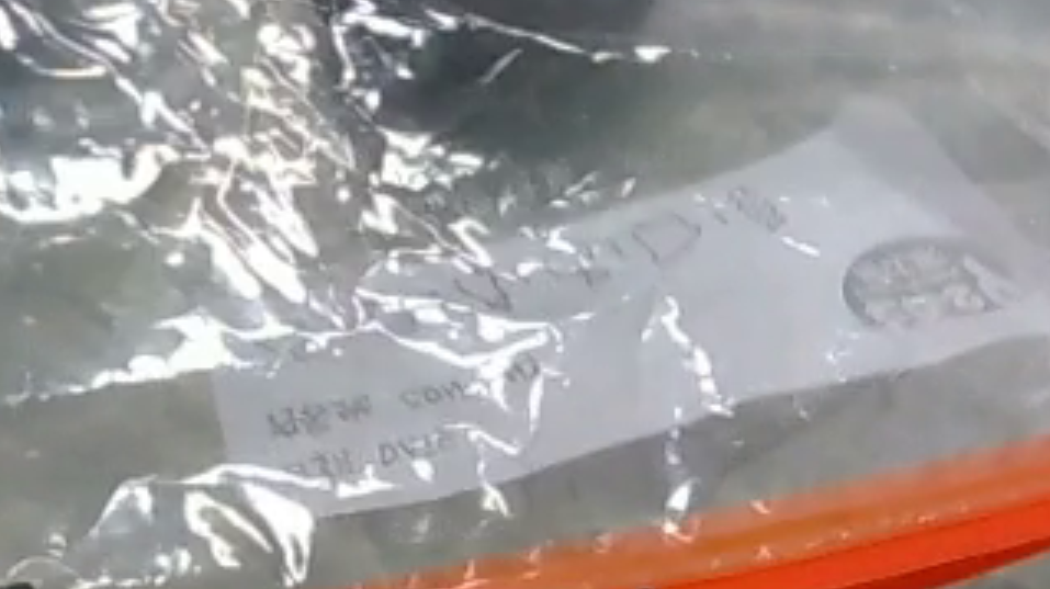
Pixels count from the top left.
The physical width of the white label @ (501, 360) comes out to 4 centimetres.
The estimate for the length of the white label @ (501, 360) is 15 centimetres.
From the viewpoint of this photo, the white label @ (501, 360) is 24 centimetres away.
